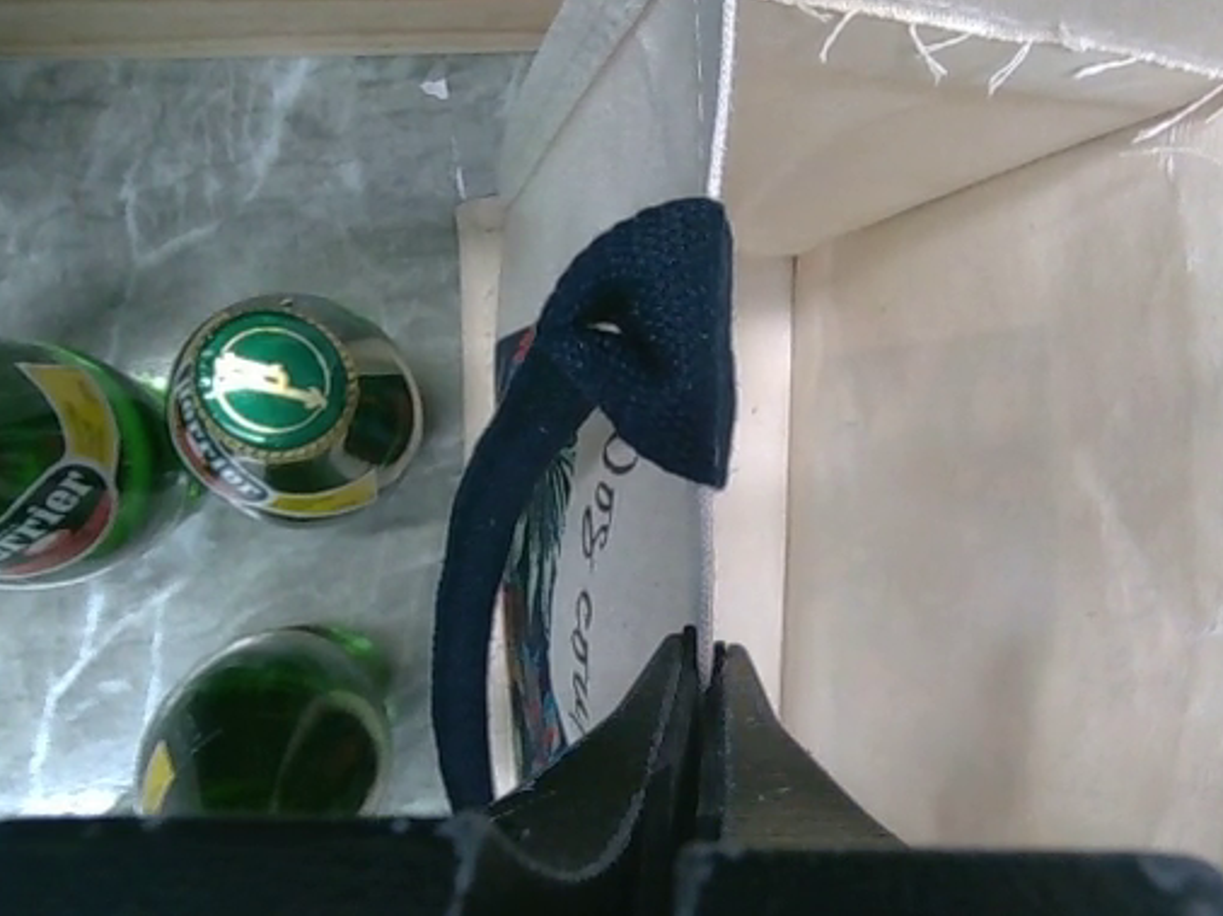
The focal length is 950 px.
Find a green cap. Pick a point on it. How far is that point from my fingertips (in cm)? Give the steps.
Where the fingertips would meet: at (710, 662), depth: about 14.9 cm
Green cap: at (276, 385), depth: about 16.8 cm
Ahead = object depth - fingertip depth = 16.8 - 14.9 = 1.9 cm
Right of the fingertips: about -7.8 cm
Down from the fingertips: about -4.7 cm
Straight-line distance = sqrt(ahead^2 + right^2 + down^2) = sqrt(1.9^2 + (-7.8)^2 + (-4.7)^2) = 9.3 cm
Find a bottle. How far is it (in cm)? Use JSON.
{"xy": [78, 460], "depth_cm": 21.3}
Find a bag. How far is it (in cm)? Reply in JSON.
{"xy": [1033, 554], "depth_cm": 27.5}
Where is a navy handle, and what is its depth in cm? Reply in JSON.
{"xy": [632, 344], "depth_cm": 13.8}
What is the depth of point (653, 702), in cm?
11.2
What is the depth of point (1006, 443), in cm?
28.3
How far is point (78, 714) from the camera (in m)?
0.319
